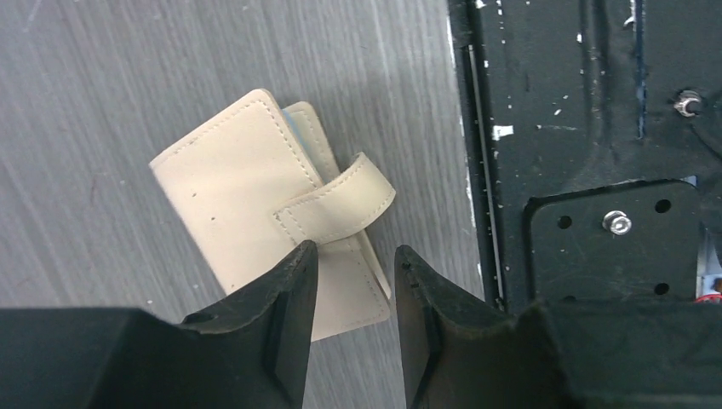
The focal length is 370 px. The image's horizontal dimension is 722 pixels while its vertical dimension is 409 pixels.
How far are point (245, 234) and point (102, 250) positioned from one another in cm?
9.8

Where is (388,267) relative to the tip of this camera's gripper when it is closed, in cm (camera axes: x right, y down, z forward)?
(1.6, 1.3, 3.4)

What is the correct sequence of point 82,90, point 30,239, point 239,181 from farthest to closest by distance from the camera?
point 30,239, point 82,90, point 239,181

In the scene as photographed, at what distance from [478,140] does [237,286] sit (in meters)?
0.13

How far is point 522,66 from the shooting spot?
0.15 m

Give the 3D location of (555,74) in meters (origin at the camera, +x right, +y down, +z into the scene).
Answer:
(0.080, -0.054, 0.149)

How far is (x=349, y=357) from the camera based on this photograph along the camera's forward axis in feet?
0.66

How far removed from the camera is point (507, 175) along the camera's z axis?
16.3cm

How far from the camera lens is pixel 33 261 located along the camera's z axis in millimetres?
201

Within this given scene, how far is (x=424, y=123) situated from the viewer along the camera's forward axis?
0.16m

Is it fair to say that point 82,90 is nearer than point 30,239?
Yes

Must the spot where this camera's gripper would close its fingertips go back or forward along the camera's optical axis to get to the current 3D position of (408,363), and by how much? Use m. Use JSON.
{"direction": "back", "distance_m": 0.042}

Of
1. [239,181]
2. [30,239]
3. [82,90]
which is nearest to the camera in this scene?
[239,181]

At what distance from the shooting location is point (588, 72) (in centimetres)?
14.8

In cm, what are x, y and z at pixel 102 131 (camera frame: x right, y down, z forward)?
(-12.4, -3.6, 17.5)

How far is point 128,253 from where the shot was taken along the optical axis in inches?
7.64

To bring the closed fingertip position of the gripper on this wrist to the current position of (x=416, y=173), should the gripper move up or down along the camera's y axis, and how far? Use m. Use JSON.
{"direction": "up", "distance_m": 0.033}

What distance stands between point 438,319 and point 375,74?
116 millimetres

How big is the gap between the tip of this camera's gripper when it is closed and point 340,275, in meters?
0.01

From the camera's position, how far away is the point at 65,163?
18.2cm

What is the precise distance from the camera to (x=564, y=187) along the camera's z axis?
16.2 centimetres

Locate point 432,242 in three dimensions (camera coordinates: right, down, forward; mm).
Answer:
(34, 17, 178)

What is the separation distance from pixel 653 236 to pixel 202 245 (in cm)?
20.0

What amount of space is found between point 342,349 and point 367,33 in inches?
6.22

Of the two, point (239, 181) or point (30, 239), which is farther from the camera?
point (30, 239)

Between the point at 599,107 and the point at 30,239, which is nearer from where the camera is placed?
the point at 599,107

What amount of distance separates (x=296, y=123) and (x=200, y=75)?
0.168ft
